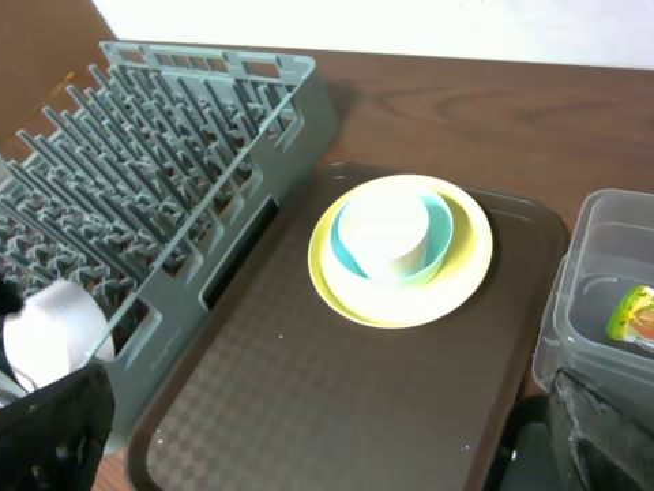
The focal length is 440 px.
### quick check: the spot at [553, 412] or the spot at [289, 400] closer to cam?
The spot at [553, 412].

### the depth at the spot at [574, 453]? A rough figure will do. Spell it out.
Eighty-six millimetres.

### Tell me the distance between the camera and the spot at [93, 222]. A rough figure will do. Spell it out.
Six hundred eight millimetres.

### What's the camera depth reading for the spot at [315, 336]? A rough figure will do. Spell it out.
Four hundred thirty-three millimetres.

